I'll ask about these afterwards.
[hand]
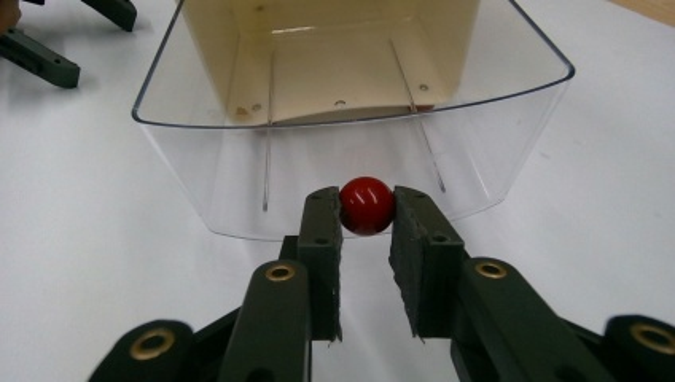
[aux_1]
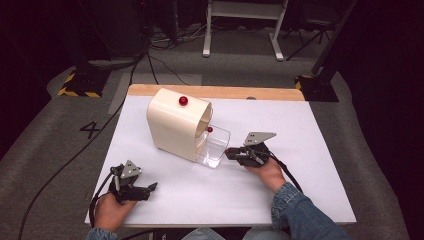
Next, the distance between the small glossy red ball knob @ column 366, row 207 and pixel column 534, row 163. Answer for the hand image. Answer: That's roughly 0.130 m.
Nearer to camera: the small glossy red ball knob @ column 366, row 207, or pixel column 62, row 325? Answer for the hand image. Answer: The small glossy red ball knob @ column 366, row 207, by the look of it.
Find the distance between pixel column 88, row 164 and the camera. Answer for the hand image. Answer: Around 0.198 m.
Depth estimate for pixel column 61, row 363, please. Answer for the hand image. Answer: 0.134 m or so.
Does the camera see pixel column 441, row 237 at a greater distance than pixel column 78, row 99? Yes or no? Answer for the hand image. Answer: No
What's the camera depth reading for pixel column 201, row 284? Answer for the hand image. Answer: Somewhere near 0.151 m.
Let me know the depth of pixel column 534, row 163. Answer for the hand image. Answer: Depth: 0.183 m.
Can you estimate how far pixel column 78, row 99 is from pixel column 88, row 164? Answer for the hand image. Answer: They're about 0.070 m apart.
